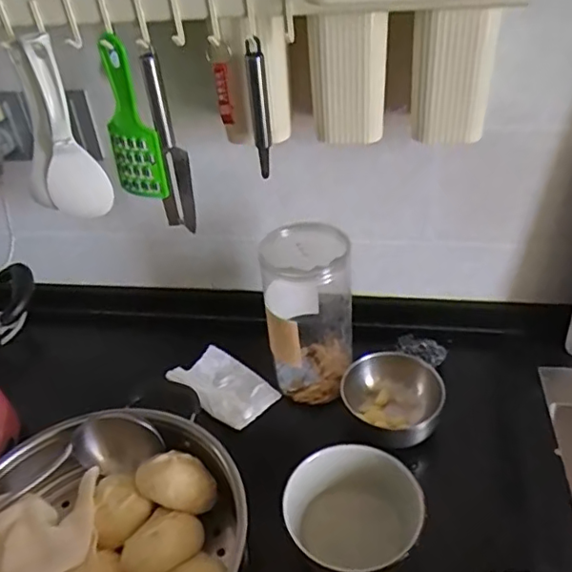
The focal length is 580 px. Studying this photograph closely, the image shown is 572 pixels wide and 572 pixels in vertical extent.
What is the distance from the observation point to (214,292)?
84.3cm

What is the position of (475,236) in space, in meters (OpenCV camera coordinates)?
(0.233, -0.060, 0.711)

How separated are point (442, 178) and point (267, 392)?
0.330 metres

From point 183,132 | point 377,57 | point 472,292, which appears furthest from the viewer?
point 472,292

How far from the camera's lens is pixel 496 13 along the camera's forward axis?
1.646ft

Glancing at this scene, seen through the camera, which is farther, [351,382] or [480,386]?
[480,386]

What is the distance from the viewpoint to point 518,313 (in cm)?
75.1

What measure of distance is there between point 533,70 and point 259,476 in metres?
0.520

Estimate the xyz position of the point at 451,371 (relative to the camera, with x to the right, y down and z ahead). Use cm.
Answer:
(21.9, 11.3, 76.5)

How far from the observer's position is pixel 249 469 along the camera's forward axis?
2.151 feet

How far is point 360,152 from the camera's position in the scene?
0.623 meters

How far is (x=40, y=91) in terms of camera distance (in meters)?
0.633

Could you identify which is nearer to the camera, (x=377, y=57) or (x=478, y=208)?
(x=377, y=57)

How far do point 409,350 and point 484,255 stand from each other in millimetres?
155

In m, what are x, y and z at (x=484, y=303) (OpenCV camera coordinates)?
(0.262, 0.023, 0.763)

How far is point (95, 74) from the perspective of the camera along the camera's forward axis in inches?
26.90

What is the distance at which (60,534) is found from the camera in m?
0.519

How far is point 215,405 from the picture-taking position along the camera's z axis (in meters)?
0.692

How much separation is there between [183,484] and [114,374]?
0.399m

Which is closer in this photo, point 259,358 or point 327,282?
point 327,282

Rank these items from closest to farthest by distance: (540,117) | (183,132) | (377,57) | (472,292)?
1. (377,57)
2. (540,117)
3. (183,132)
4. (472,292)

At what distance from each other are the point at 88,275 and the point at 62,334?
12.8 centimetres

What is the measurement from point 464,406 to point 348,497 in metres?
0.276
